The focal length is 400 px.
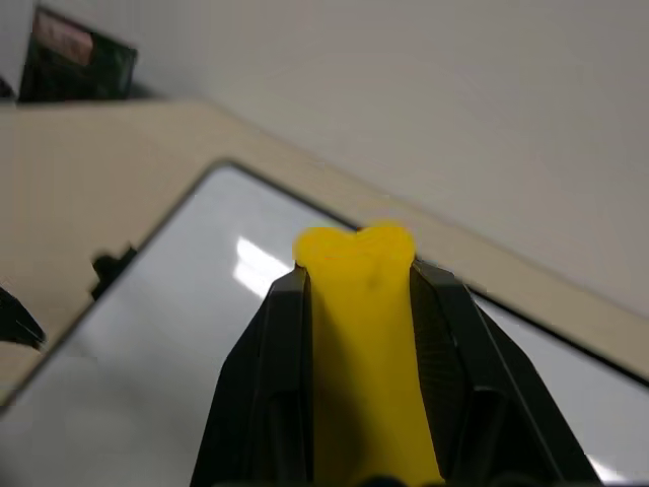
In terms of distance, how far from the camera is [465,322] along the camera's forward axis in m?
0.070

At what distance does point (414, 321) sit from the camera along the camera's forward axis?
0.305 ft

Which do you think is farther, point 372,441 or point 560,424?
point 372,441

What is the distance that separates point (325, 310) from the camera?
0.095 metres

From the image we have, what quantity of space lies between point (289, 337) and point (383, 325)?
33mm

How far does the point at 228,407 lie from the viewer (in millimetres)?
61

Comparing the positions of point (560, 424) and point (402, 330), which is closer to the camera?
point (560, 424)

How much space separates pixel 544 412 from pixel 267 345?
44 mm

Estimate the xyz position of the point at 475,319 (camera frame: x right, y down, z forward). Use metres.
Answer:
(0.028, 0.014, 0.071)

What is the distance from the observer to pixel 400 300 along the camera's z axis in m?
0.096

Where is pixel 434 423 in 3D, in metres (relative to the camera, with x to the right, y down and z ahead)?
(0.022, 0.034, 0.075)

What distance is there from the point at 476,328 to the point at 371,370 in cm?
2.9

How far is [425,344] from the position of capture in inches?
3.26

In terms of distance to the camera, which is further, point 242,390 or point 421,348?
point 421,348

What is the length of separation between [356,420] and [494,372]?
0.035 meters

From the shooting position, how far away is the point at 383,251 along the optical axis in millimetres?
100

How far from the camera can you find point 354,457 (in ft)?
0.276

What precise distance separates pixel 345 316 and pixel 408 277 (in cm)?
1.8

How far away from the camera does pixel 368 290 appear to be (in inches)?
3.81

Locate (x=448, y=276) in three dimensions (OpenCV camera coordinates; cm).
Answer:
(2.8, 0.7, 8.6)
